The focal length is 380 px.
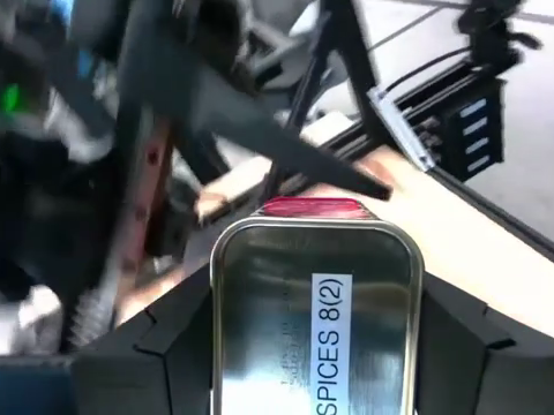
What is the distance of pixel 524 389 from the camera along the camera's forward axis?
53 mm

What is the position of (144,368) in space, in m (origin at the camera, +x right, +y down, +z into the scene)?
(-0.020, 0.024, 0.055)

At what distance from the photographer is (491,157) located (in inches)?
28.93

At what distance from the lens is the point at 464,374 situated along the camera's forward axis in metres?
0.067

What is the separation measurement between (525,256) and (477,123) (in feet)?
1.152

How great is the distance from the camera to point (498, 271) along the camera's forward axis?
41.4cm

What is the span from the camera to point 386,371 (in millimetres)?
84

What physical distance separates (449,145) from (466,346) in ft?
2.310

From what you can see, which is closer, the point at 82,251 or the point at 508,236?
the point at 82,251

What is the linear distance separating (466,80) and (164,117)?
26.62 inches

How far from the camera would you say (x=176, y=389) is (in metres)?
0.067

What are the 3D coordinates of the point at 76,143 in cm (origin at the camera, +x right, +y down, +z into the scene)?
(-6.7, -2.1, 12.3)

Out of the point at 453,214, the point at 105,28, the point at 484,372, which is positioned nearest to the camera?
the point at 484,372

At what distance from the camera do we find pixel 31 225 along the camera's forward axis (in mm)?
119

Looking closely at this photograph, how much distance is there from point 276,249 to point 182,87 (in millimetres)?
57

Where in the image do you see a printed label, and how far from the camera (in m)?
(316, 334), 0.084 m

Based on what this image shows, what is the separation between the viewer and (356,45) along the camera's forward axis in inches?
21.33

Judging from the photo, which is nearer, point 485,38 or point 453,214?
point 453,214
